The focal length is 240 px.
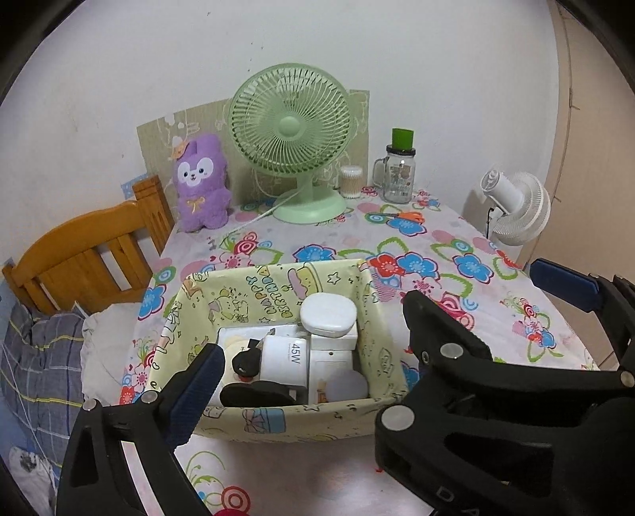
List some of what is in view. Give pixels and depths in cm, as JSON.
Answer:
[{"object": "yellow box", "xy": [278, 417], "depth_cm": 13.3}, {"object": "charger", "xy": [284, 359], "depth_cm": 22.9}]

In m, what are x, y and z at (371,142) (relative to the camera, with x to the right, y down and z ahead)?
(0.140, -0.368, 0.584)

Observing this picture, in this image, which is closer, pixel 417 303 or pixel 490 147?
pixel 417 303

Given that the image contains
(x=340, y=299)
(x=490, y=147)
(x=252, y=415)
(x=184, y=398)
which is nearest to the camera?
(x=184, y=398)

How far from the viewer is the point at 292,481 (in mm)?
166

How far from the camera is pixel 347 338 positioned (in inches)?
9.10

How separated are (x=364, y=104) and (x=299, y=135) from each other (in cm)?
31.1

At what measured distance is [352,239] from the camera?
1.469 ft

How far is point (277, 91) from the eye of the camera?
0.30 meters

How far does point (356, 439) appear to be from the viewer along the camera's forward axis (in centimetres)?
19.6

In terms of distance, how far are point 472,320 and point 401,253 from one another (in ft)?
0.57

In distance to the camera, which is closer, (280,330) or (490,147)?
(280,330)

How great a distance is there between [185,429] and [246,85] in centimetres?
43.2

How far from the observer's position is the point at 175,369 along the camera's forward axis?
0.18 meters

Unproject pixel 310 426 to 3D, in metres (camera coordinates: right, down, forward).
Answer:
(-0.006, 0.096, 0.136)

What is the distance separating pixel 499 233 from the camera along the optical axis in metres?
0.68

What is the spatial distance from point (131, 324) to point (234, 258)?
26.7 cm

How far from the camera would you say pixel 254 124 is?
334mm
